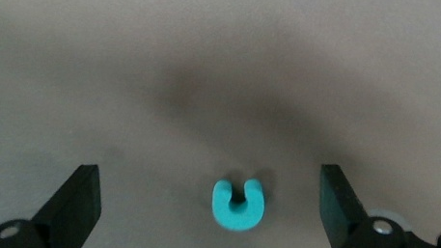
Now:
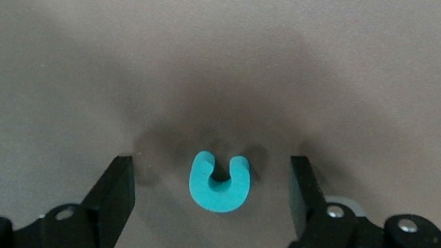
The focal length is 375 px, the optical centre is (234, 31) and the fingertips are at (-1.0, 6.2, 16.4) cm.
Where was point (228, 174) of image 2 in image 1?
[244, 196]
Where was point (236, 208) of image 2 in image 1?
[256, 222]
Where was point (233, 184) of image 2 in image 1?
[249, 204]
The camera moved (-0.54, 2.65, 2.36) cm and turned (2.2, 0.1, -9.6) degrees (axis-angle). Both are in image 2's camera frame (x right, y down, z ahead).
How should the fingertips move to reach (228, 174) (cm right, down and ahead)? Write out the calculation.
Match in image 1: (244, 196)
Lens distortion: small
Corrected for the turn = (244, 196) rotated by (-2.2, -0.1, 9.6) degrees = (214, 213)
Shift in y = 213 − 174 = 39 px
Pixels from centre = 213 − 31 = 182 px
Depth = (focal length × move down − pixels from centre × move ahead) / shift = (375 × 2.65 − 182 × 2.36) / 39 = (993.75 − 429.52) / 39 = 564.23 / 39 = 14.5 cm
Right of the camera = (x − centre x) × depth / focal length = (228 − 234) × 14.5 / 375 = -0.2 cm
Down from the camera = (y − centre y) × depth / focal length = (174 − 31) × 14.5 / 375 = 5.5 cm
From the fingertips = (right, down, depth) − fingertips = (-0.2, 5.5, 14.5) − (-1.0, 6.2, 16.4) = (0.8, -0.7, -1.9) cm
Between the fingers? yes
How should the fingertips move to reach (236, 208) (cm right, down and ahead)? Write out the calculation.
Match in image 1: (256, 222)
Lens distortion: small
Corrected for the turn = (256, 222) rotated by (-2.2, -0.1, 9.6) degrees = (222, 241)
Shift in y = 241 − 208 = 33 px
Pixels from centre = 241 − 31 = 210 px
Depth = (focal length × move down − pixels from centre × move ahead) / shift = (375 × 2.65 − 210 × 2.36) / 33 = (993.75 − 495.6) / 33 = 498.15 / 33 = 15.1 cm
Right of the camera = (x − centre x) × depth / focal length = (236 − 234) × 15.1 / 375 = 0.1 cm
Down from the camera = (y − centre y) × depth / focal length = (208 − 31) × 15.1 / 375 = 7.1 cm
From the fingertips = (right, down, depth) − fingertips = (0.1, 7.1, 15.1) − (-1.0, 6.2, 16.4) = (1.1, 0.9, -1.3) cm
Between the fingers? yes
